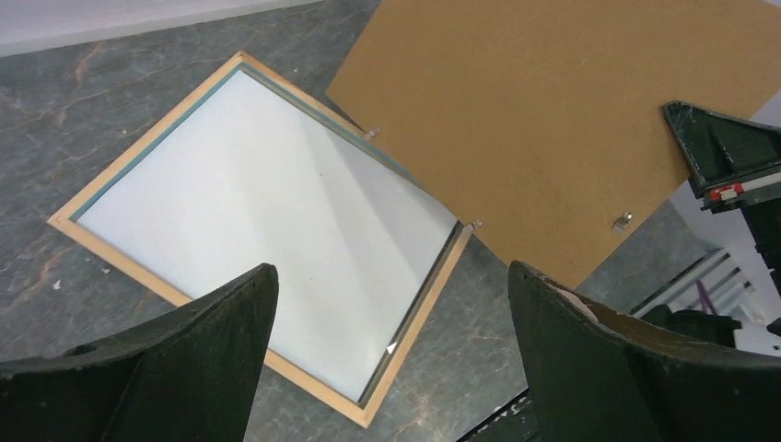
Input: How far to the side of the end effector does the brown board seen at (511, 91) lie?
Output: right: 12.3 centimeters
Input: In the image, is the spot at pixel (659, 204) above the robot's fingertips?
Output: yep
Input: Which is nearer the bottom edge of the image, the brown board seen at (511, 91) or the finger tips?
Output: the finger tips
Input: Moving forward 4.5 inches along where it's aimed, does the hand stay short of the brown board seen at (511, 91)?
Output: yep
